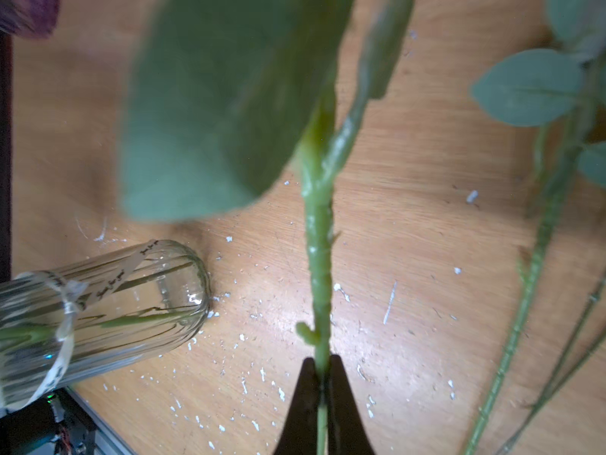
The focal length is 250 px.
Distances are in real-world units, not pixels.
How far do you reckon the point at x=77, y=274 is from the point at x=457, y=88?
28.9 centimeters
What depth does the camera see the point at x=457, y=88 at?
15.6 centimeters
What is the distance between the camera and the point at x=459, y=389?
16.6 centimeters
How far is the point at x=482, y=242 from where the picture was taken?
15.5 centimeters
